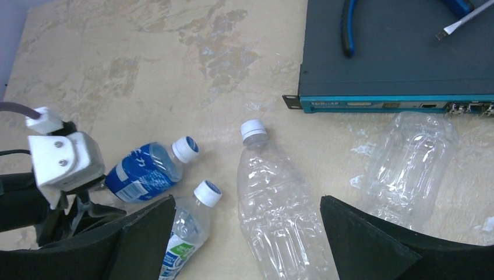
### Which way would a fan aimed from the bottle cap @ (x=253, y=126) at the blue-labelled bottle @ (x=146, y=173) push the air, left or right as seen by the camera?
left

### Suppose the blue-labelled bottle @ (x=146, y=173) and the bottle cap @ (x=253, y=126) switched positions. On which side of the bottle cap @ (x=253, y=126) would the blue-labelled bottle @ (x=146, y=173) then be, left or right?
right

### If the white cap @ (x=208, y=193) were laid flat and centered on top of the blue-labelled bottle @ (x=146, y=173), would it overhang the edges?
no

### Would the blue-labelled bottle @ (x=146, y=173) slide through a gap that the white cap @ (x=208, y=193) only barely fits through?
no

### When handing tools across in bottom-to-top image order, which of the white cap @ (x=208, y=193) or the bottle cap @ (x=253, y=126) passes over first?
the white cap

